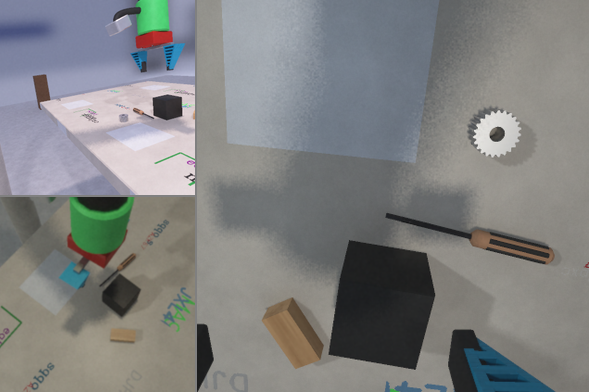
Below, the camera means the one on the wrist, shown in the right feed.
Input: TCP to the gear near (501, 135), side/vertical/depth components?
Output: 0.083 m to the right, 0.044 m up and 0.111 m forward.
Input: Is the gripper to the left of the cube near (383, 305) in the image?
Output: Yes.
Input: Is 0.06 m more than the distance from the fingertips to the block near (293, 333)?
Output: No.
